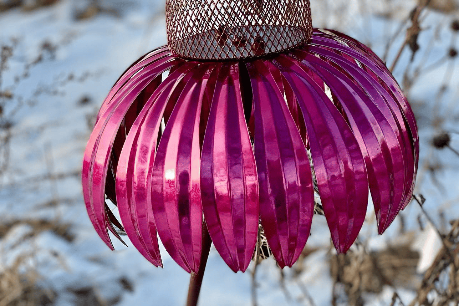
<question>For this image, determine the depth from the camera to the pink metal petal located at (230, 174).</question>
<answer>34 inches</answer>
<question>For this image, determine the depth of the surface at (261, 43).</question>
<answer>37 inches</answer>
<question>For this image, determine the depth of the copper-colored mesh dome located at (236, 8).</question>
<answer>36 inches</answer>
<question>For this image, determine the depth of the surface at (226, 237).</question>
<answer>35 inches</answer>
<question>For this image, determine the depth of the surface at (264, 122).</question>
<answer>34 inches</answer>
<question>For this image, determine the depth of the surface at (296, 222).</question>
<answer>34 inches</answer>
